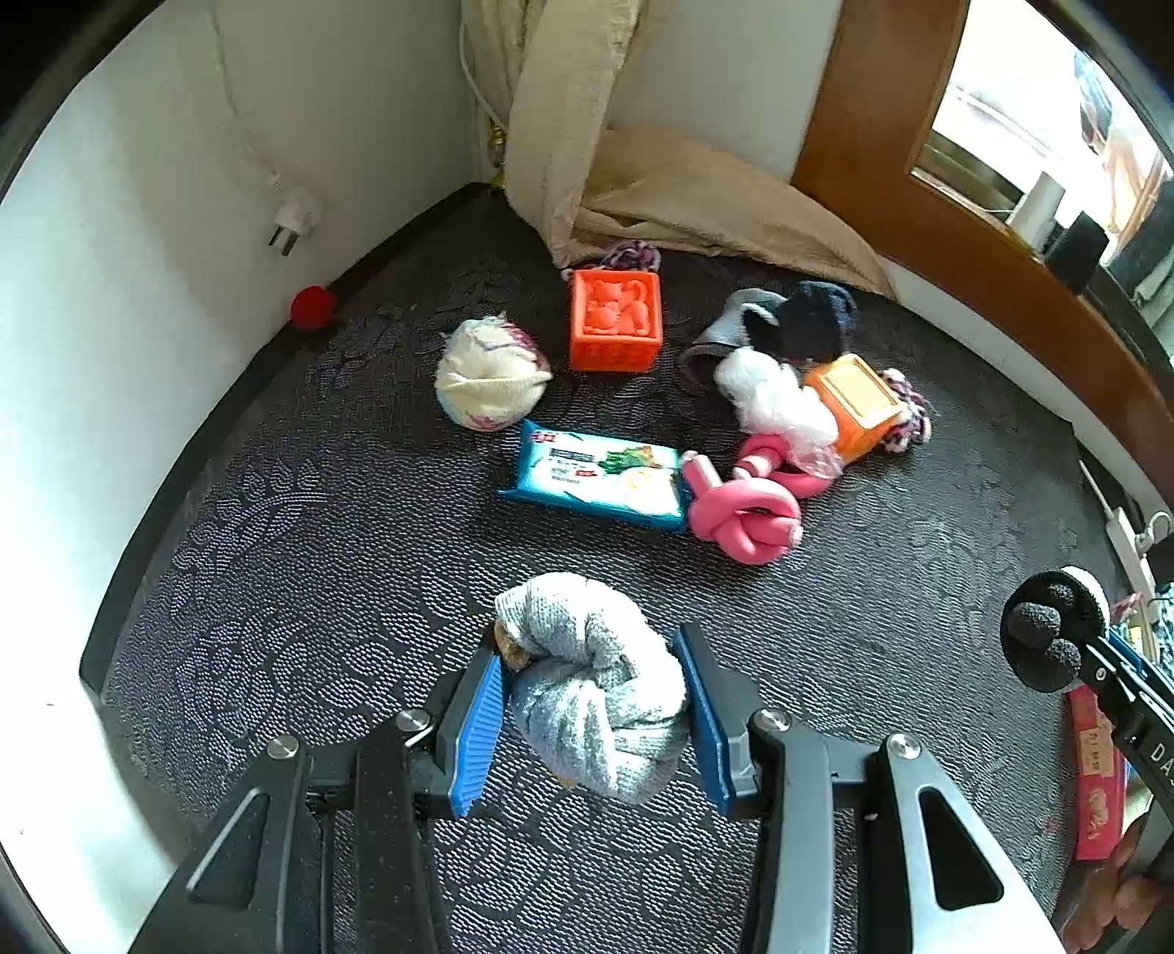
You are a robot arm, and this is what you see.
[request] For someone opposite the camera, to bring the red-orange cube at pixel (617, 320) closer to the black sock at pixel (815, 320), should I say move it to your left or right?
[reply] Left
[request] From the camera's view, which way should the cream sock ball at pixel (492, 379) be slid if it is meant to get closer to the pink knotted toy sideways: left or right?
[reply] Right
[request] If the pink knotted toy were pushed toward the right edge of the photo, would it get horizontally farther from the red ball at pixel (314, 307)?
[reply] Yes
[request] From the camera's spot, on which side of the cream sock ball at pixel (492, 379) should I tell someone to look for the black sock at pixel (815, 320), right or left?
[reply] Right
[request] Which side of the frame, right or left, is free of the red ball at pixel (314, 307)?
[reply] Right
